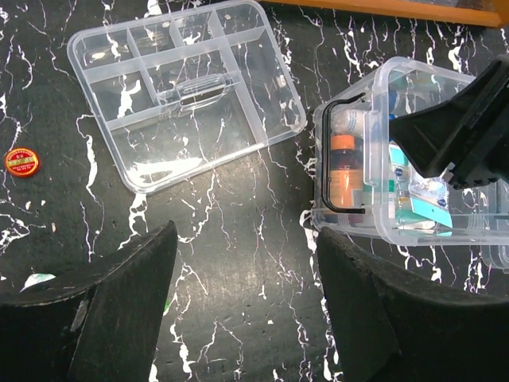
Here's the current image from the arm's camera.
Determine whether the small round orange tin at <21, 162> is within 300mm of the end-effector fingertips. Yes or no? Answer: Yes
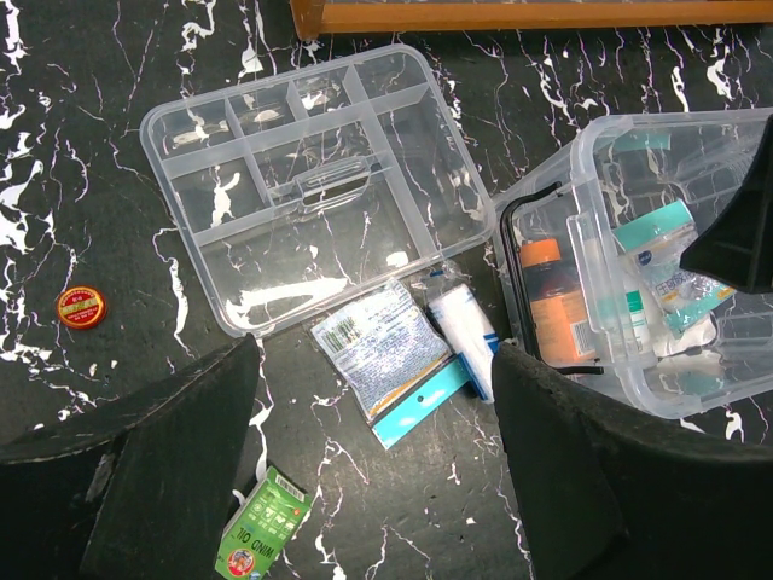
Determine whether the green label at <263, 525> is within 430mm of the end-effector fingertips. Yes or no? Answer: Yes
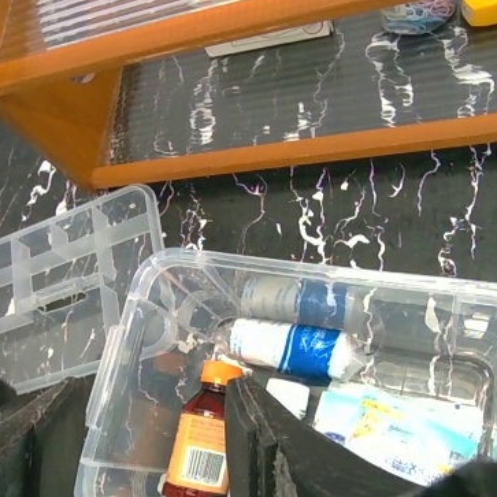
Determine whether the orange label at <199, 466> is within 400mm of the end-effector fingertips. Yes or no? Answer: Yes
